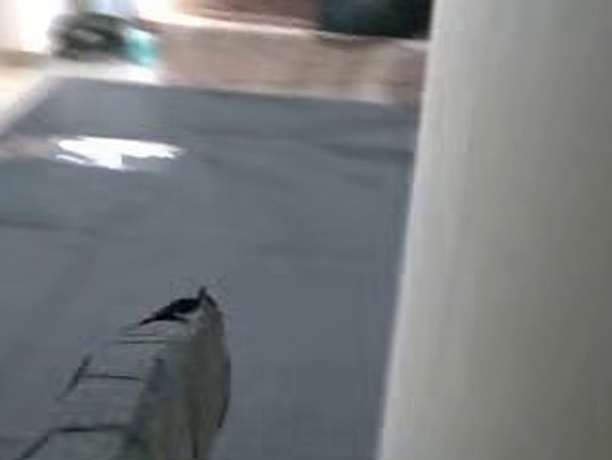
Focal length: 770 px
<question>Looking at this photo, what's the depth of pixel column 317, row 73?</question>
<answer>roughly 1216 mm</answer>
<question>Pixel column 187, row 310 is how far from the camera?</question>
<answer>roughly 96 mm</answer>
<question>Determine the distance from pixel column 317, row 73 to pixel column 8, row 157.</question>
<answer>roughly 662 mm</answer>
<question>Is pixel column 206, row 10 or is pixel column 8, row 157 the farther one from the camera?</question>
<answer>pixel column 206, row 10</answer>
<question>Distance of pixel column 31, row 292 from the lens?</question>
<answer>roughly 456 mm</answer>
